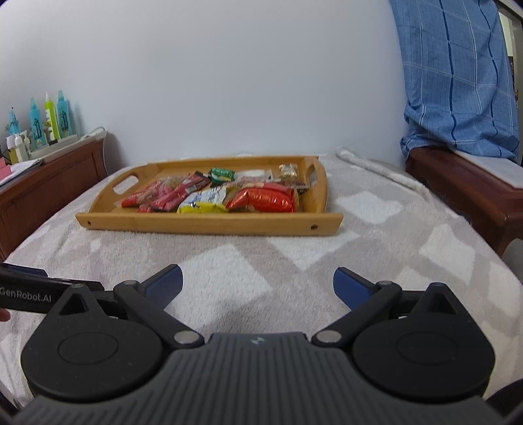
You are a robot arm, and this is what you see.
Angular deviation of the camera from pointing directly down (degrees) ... 59
